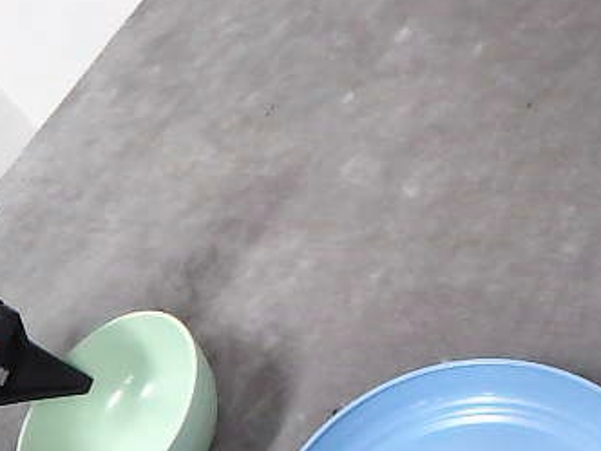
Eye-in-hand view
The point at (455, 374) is 0.024 m above the table.
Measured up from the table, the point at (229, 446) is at 0.000 m.
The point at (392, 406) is 0.019 m above the table.
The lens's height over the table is 0.345 m.
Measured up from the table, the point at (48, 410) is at 0.037 m.
